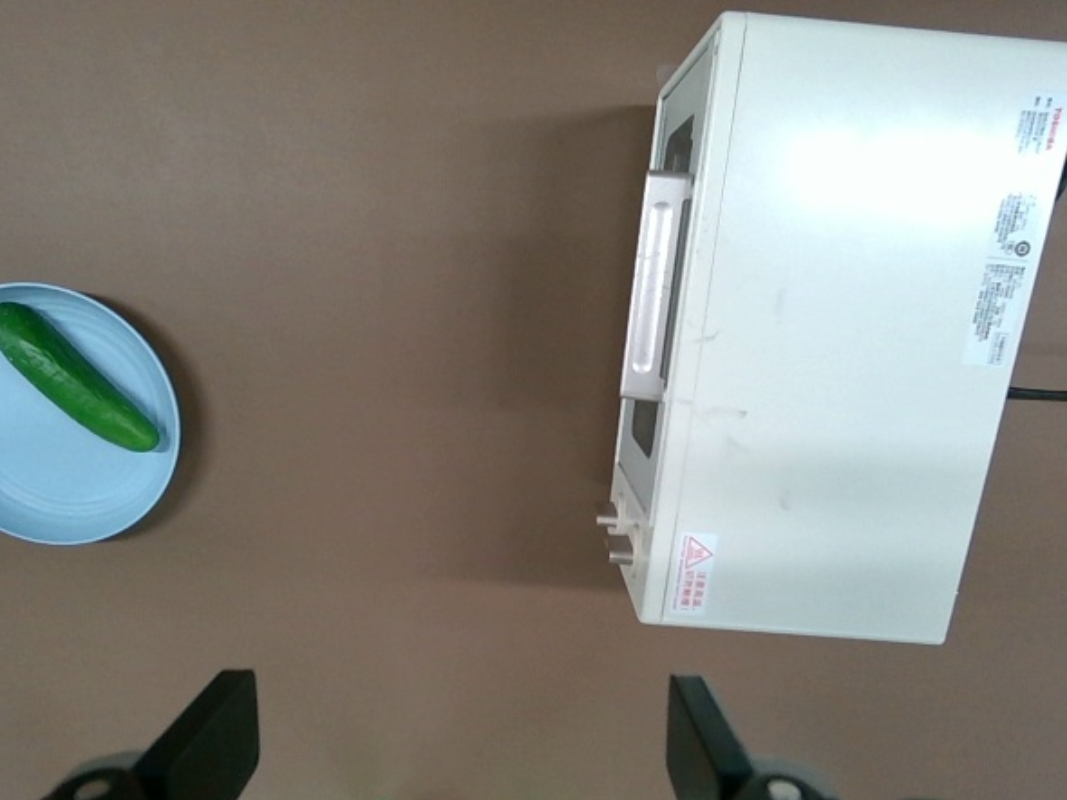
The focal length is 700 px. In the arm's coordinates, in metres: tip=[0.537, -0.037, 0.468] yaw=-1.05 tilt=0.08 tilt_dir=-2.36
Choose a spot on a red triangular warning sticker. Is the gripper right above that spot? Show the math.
Red triangular warning sticker: pixel (697, 552)
Going straight down, the gripper lands at: (499, 387)
Offset right in the image ≈ 0.122 m
Offset up in the image ≈ -0.078 m
Image right, in the arm's axes = (cos(yaw), sin(yaw)) = (cos(-1.05), sin(-1.05)) = (0.498, -0.867)
Image up, in the arm's axes = (-sin(yaw), cos(yaw)) = (0.867, 0.498)
Move = offset right × image right + offset up × image up = 0.122 × (0.498, -0.867) + (-0.078) × (0.867, 0.498) = (-0.007, -0.145) m
New position = tip + move = (0.537, -0.037) + (-0.007, -0.145) = (0.530, -0.182) m
Length of the move = √((-0.007)² + (-0.145)²) = 0.145 m
Lined up (within 0.02 m)? 0.145 ≥ 0.02, so no
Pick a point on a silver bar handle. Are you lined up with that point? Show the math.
Silver bar handle: pixel (657, 288)
Going straight down, the gripper lands at: (499, 387)
Offset right in the image ≈ 0.098 m
Offset up in the image ≈ 0.082 m
Image right, in the arm's axes = (cos(yaw), sin(yaw)) = (cos(-1.05), sin(-1.05)) = (0.498, -0.867)
Image up, in the arm's axes = (-sin(yaw), cos(yaw)) = (0.867, 0.498)
Move = offset right × image right + offset up × image up = 0.098 × (0.498, -0.867) + 0.082 × (0.867, 0.498) = (0.120, -0.044) m
New position = tip + move = (0.537, -0.037) + (0.120, -0.044) = (0.657, -0.081) m
Length of the move = √(0.120² + (-0.044)²) = 0.128 m
Lined up (within 0.02 m)? 0.128 ≥ 0.02, so no
